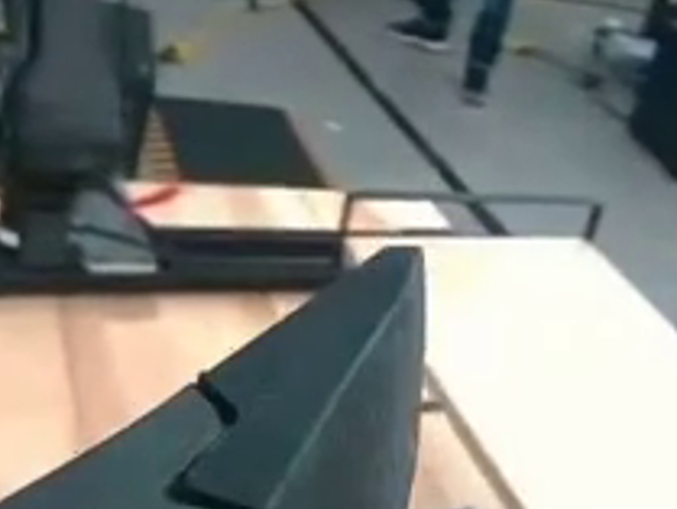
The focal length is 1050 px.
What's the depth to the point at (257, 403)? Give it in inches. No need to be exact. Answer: 3 inches
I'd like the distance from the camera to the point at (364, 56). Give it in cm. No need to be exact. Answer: 416 centimeters
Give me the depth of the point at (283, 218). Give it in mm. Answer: 1000 millimeters
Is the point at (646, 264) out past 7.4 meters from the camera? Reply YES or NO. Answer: NO
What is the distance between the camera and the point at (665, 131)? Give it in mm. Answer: 3863 millimeters
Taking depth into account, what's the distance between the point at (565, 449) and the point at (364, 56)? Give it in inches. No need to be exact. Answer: 146 inches
